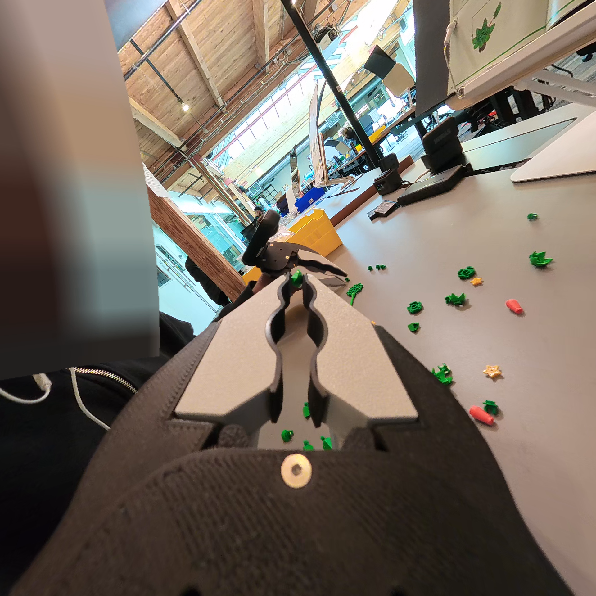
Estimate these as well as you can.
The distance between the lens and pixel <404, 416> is 6.4 centimeters.
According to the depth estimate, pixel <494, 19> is 26.3 centimeters from the camera.
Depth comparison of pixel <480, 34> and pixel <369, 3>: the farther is pixel <369, 3>.
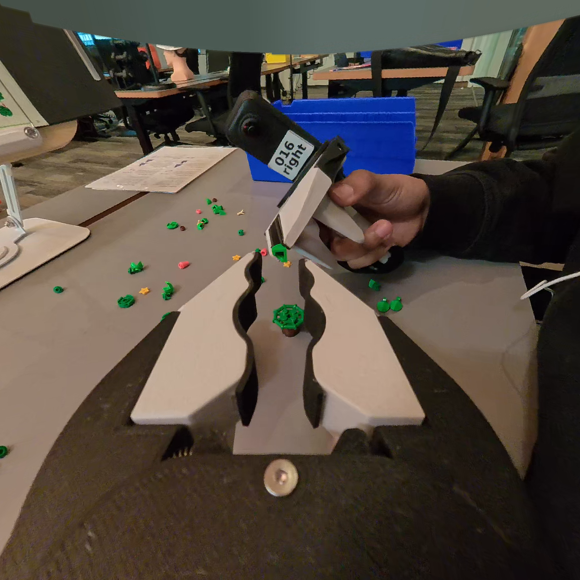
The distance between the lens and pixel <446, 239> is 30.0 centimeters.
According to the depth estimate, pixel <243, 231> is 38.6 centimeters from the camera.
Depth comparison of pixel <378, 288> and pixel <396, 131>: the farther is pixel <396, 131>.
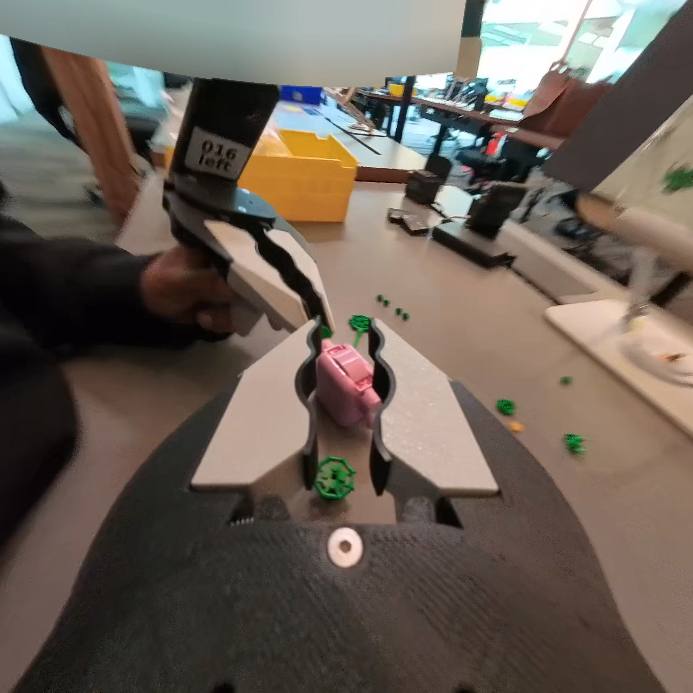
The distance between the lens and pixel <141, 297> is 23.6 centimeters.
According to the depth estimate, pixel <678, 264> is 26.6 centimeters from the camera.
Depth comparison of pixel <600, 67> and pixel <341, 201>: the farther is pixel <600, 67>.
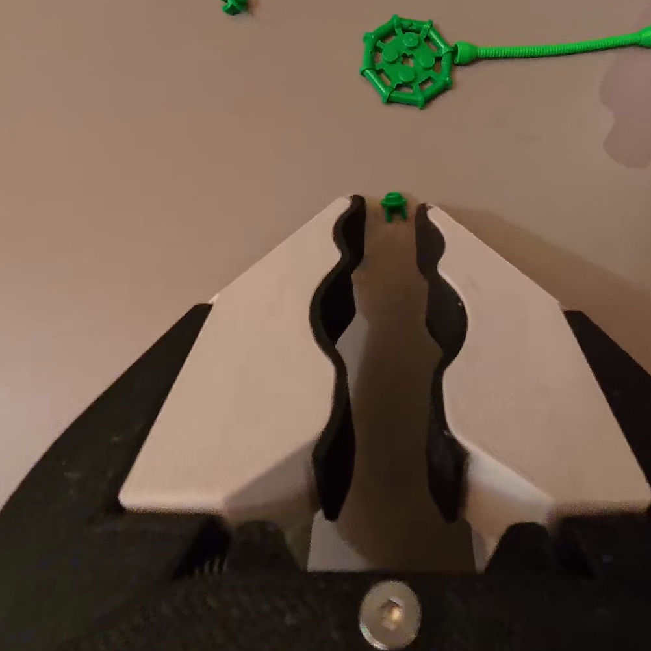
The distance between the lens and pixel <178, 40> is 15.3 centimeters.
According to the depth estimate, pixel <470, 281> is 9.9 centimeters from the camera.
